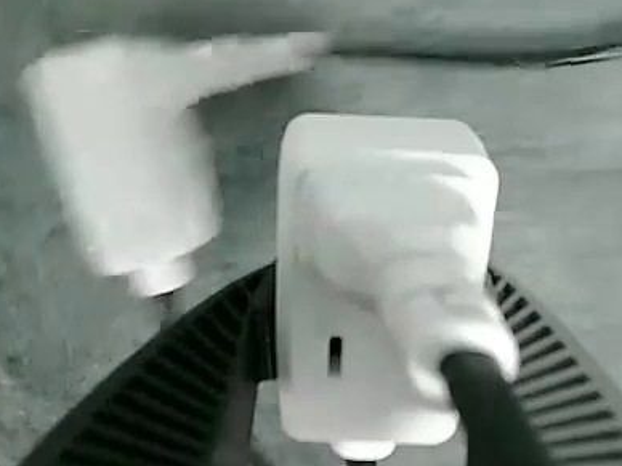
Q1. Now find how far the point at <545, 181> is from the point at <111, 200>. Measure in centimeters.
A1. 9.4 centimeters or so.

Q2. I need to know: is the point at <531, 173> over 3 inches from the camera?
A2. yes

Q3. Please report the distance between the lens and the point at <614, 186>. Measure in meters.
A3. About 0.152 meters from the camera.

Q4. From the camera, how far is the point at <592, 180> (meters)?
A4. About 0.153 meters.

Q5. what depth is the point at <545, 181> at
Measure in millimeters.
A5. Looks like 156 millimeters.

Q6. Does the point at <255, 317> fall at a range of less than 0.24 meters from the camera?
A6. yes

